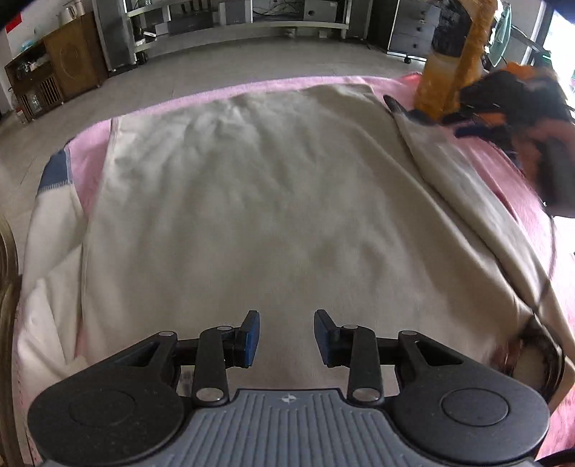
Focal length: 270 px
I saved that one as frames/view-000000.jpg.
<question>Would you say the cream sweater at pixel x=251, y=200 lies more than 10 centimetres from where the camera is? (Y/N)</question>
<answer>Y</answer>
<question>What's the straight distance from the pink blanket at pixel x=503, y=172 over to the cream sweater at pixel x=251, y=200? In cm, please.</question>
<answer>36.7</answer>
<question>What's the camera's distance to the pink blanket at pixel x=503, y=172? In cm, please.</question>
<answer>29.3</answer>
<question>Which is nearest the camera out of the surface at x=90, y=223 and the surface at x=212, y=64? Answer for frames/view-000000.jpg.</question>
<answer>surface at x=90, y=223</answer>
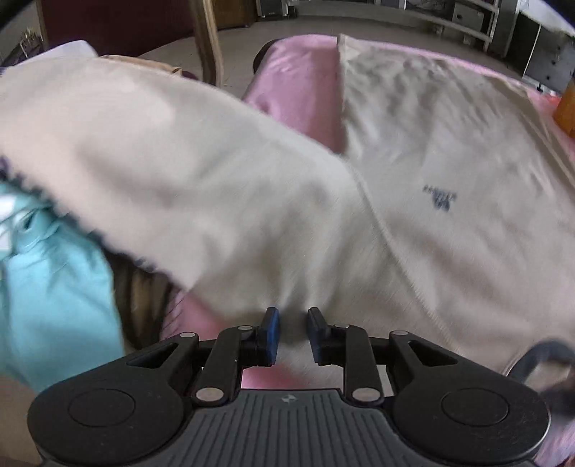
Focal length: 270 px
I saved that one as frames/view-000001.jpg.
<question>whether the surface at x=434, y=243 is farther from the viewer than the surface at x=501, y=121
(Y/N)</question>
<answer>N</answer>
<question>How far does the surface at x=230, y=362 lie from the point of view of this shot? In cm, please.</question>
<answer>7.6</answer>
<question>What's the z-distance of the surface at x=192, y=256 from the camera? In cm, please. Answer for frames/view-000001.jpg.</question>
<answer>16.5</answer>
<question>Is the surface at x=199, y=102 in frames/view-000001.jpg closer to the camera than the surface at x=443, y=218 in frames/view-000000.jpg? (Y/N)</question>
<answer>Y</answer>
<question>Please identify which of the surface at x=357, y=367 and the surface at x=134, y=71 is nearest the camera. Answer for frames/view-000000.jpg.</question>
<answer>surface at x=357, y=367</answer>
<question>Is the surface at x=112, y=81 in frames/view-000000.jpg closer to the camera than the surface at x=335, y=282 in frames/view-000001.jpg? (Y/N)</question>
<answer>N</answer>
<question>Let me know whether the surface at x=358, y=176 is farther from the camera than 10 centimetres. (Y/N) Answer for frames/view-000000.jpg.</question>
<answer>Y</answer>
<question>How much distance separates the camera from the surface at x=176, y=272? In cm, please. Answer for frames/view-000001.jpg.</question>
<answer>16.3</answer>
